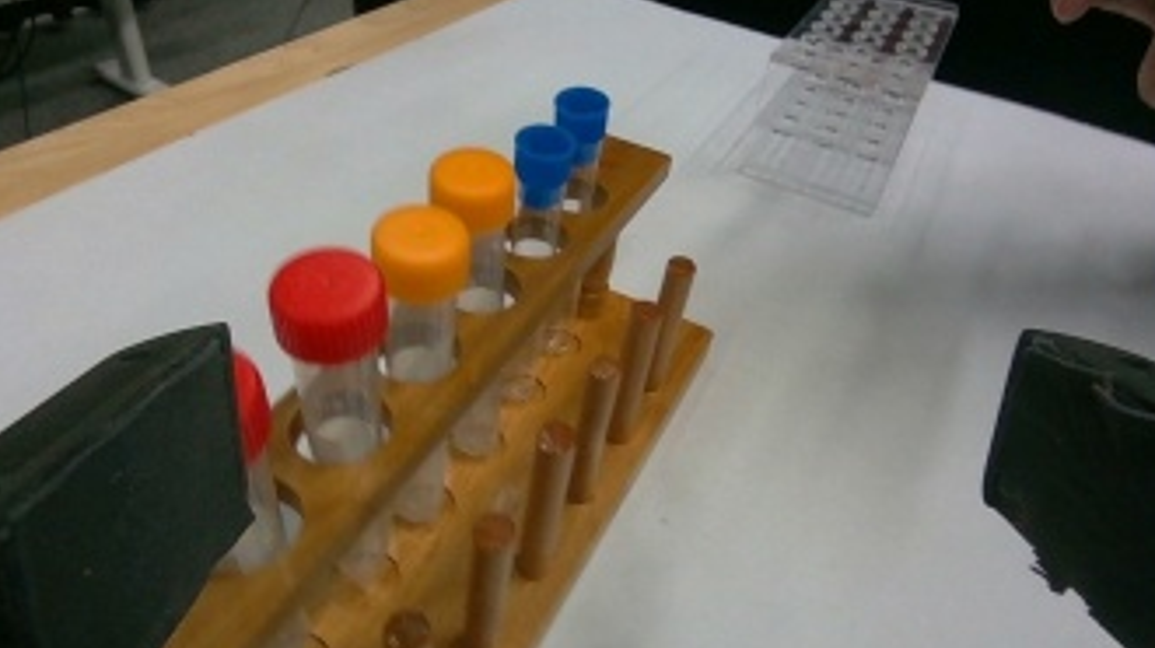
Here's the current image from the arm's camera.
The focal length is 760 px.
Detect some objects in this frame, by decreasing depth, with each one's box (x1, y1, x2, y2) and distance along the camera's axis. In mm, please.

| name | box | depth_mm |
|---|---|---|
| test tube with blue cap | [553, 84, 609, 214] | 221 |
| test tube with blue cap | [504, 123, 578, 403] | 201 |
| test tube with orange cap | [430, 147, 518, 459] | 176 |
| test tube with orange cap | [371, 203, 469, 522] | 156 |
| test tube with red cap | [270, 249, 392, 585] | 133 |

